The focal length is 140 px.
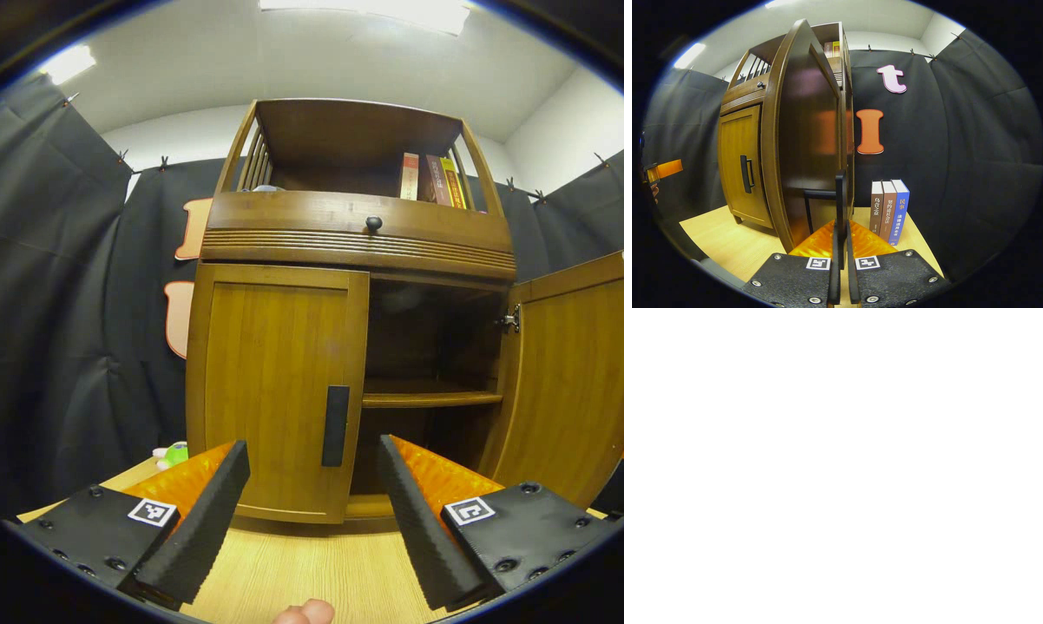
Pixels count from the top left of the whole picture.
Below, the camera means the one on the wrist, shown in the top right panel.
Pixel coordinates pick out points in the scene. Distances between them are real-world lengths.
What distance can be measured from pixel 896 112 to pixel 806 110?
866 millimetres

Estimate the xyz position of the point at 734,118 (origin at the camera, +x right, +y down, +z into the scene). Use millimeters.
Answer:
(-435, -177, 438)

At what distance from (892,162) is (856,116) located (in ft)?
1.41

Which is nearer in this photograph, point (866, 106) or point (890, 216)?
point (890, 216)

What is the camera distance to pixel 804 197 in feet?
0.46

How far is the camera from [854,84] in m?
0.89

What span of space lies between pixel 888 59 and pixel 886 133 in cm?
73.7

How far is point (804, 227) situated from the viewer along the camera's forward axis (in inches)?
5.06

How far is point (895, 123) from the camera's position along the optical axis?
0.85 metres

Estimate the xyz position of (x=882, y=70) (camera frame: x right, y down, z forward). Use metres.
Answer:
(0.345, -0.737, 0.834)

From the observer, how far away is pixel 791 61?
10.3cm

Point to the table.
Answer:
(733, 244)

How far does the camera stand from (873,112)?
34.23 inches

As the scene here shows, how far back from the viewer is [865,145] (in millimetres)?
893

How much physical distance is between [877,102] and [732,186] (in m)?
1.03

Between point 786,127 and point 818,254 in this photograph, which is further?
point 786,127

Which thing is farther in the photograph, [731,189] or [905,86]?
[905,86]

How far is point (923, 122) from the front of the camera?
0.81 metres
